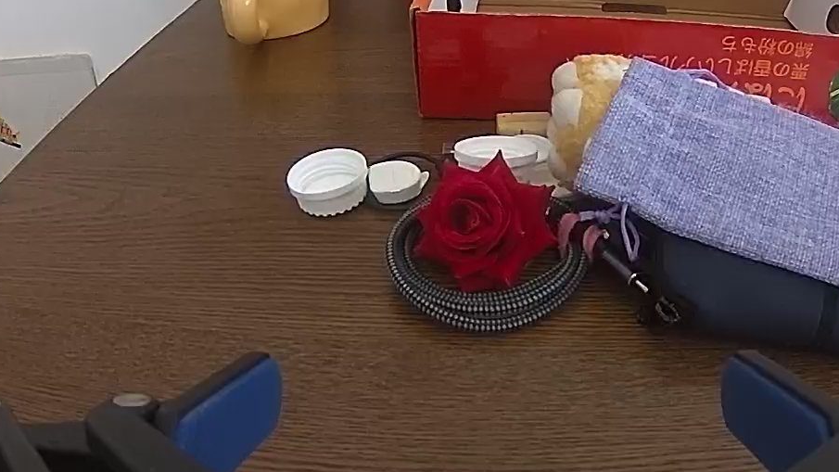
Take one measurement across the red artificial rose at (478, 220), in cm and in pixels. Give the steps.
Real span ≈ 5.0 cm
Opposite edges: (435, 191), (533, 257)
Span in the image = √((533 − 435)² + (257 − 191)²) = 118 px
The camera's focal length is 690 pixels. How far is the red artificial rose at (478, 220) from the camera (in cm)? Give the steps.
Distance = focal length × real span ÷ span in the image = 690 × 5.0 ÷ 118 = 29.2 cm
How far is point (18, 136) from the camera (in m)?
1.028
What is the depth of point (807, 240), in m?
0.260
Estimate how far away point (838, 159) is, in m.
0.293
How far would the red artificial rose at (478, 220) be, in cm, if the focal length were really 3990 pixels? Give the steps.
Distance = focal length × real span ÷ span in the image = 3990 × 5.0 ÷ 118 = 169.1 cm
